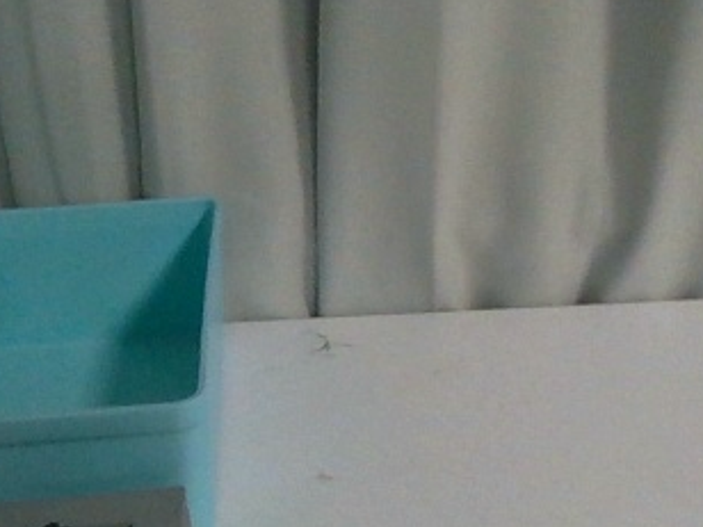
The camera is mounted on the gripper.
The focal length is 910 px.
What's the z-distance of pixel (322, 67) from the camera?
559 mm
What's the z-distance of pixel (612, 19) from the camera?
580 mm
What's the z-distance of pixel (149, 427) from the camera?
394 mm
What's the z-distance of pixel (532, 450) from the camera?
522 mm
